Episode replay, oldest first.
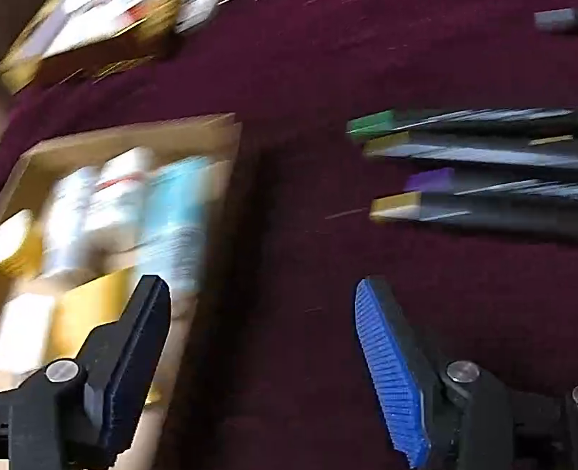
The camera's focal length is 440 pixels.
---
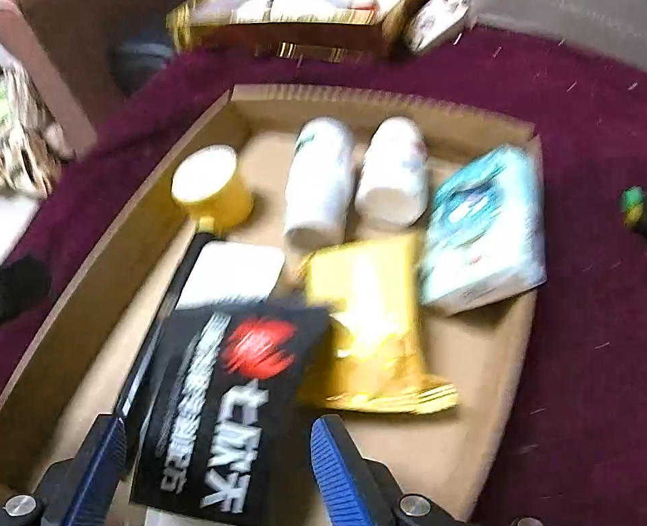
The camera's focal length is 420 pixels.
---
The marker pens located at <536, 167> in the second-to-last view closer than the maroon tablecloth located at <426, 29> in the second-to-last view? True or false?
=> True
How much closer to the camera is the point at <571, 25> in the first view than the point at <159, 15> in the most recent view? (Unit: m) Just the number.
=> 0.975
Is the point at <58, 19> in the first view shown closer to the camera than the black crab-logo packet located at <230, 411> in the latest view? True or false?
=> False
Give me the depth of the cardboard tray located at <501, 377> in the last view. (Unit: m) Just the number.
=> 0.144
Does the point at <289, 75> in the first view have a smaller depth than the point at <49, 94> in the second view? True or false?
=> True
